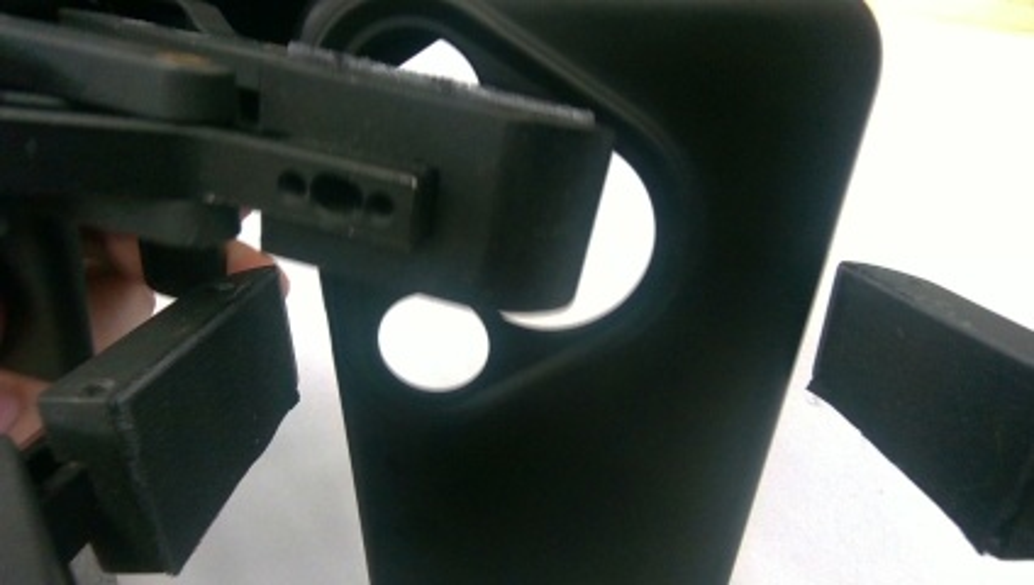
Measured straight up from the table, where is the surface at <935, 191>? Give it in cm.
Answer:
0.0 centimeters
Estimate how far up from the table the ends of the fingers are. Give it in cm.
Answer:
10.8 centimeters
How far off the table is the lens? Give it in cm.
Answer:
19.8 centimeters
